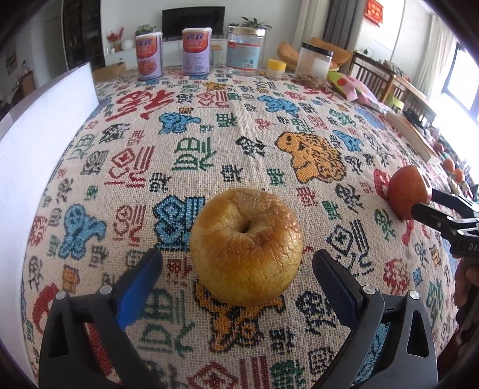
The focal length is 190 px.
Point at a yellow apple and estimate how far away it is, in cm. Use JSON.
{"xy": [246, 247], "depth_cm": 8.0}
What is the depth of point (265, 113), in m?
0.257
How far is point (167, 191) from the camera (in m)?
0.156
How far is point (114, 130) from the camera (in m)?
0.208
